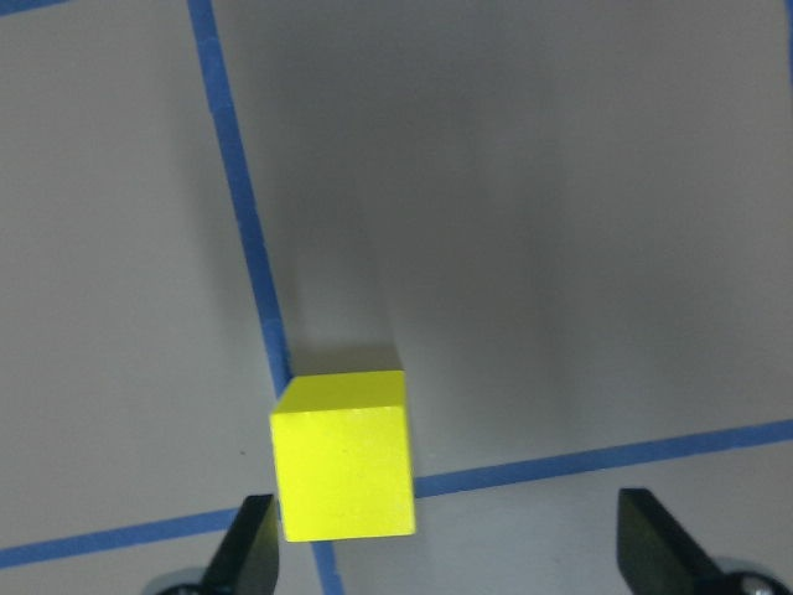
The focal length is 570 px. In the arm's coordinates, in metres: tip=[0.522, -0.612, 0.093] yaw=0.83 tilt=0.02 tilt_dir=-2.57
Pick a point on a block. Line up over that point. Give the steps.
Block: pixel (337, 424)
Going straight down, the gripper lands at: (434, 403)
Gap right in the picture ≈ -0.036 m
Gap up in the picture ≈ 0.007 m, ignoring height (the point only appears below the landing spot because of the viewpoint)
Picture right, in the arm's axes = (cos(yaw), sin(yaw)) = (cos(0.83), sin(0.83)) = (0.675, 0.738)
Picture up, in the arm's axes = (-sin(yaw), cos(yaw)) = (-0.738, 0.675)
Move = gap right * picture right + gap up * picture up = -0.036 * (0.675, 0.738) + 0.007 * (-0.738, 0.675) = (-0.029, -0.022) m
Target = tip + move = (0.522, -0.612) + (-0.029, -0.022) = (0.493, -0.634) m
Distance to move = sqrt((-0.029)^2 + (-0.022)^2) = 0.036 m
Lined up to begin with (within 0.02 m)? 0.036 >= 0.02, so no
